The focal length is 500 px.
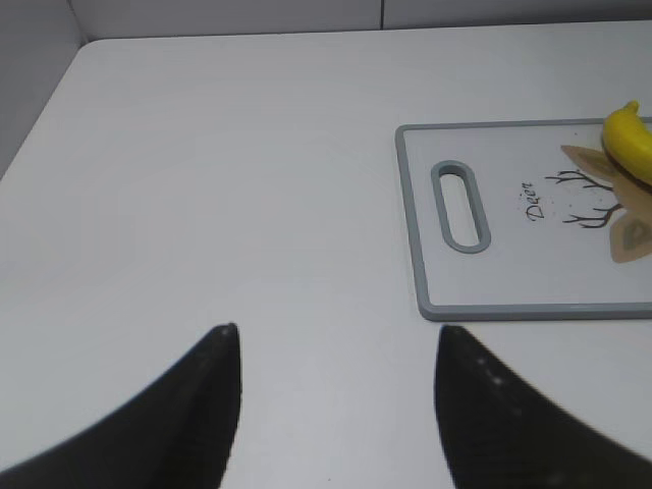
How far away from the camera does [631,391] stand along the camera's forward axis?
1.112 ft

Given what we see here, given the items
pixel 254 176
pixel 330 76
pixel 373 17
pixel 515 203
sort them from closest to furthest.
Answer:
pixel 515 203 < pixel 254 176 < pixel 330 76 < pixel 373 17

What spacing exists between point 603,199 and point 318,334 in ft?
0.92

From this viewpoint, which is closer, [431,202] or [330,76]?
[431,202]

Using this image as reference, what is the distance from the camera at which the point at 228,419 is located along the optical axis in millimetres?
108

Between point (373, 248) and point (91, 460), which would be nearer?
point (91, 460)

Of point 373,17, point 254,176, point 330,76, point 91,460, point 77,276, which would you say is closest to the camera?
point 91,460

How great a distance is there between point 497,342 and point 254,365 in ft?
0.58

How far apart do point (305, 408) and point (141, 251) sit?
198 millimetres

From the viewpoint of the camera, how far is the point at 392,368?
0.35 meters

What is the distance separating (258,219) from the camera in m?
0.45

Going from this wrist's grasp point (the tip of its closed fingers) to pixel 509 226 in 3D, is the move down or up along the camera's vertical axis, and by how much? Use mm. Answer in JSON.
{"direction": "up", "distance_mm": 35}

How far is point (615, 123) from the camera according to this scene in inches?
18.42

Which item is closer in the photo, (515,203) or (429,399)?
(429,399)

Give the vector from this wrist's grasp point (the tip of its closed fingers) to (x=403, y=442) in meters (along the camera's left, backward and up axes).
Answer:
(-0.046, -0.200, -0.103)

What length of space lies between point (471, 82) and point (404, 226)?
23.4 centimetres

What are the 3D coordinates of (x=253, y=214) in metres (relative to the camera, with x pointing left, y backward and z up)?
(0.068, -0.451, 0.013)

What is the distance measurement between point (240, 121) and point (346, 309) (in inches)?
10.20

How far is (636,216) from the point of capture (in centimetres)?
42.8

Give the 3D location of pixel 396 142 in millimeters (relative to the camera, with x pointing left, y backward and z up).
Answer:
(-68, -500, 87)

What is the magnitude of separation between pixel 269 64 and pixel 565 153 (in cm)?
34.9

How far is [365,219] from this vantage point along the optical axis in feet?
1.45

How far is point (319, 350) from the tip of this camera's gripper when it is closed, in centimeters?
24.9

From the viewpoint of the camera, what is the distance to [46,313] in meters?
0.39

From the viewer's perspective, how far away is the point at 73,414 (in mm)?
338

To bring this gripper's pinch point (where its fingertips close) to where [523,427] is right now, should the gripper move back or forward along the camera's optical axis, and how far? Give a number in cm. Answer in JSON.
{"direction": "back", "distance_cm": 4.4}

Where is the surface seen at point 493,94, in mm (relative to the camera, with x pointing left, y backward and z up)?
(-182, -555, 149)
